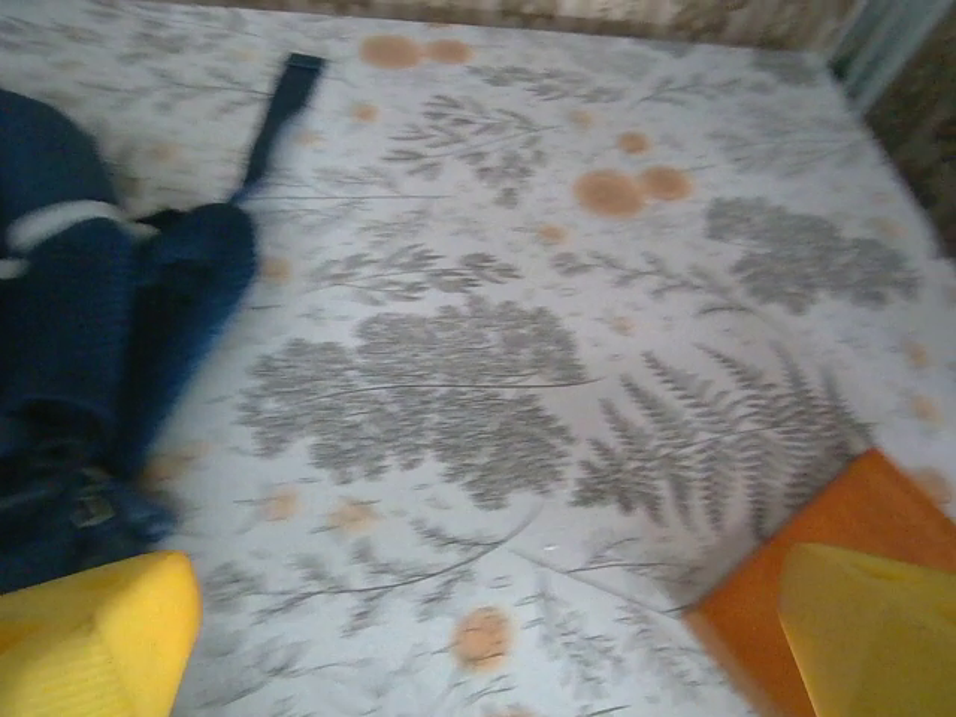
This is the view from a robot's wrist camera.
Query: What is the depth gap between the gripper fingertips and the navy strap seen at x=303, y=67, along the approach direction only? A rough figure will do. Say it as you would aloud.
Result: three hundred forty-three millimetres
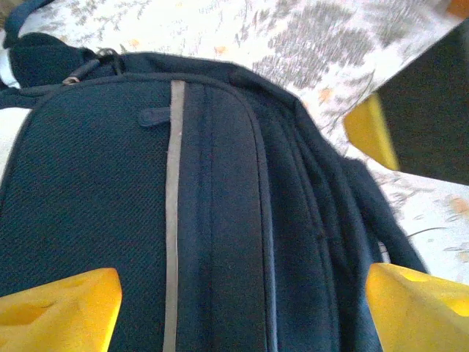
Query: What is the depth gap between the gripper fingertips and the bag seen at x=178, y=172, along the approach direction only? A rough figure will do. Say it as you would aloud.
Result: seventy-seven millimetres
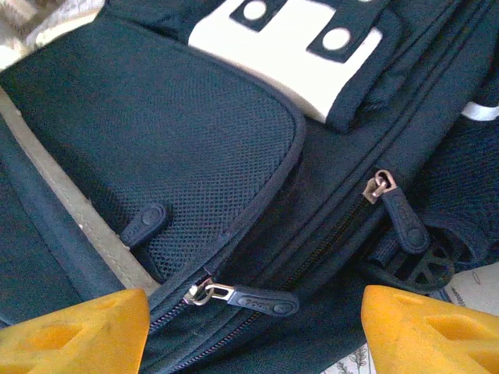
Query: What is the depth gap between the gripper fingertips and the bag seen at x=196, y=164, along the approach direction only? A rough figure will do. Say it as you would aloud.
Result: sixty-four millimetres
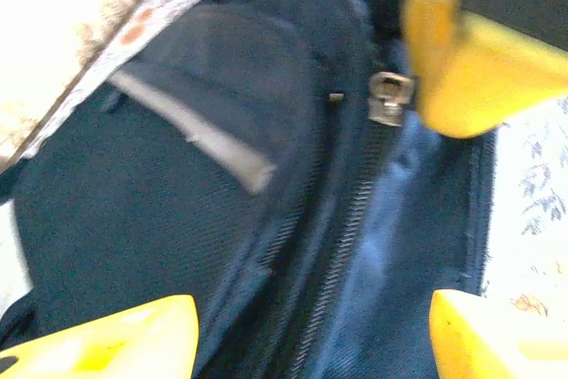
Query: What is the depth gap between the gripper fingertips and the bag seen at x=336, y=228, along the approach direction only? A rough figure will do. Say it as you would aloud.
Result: twenty-three millimetres
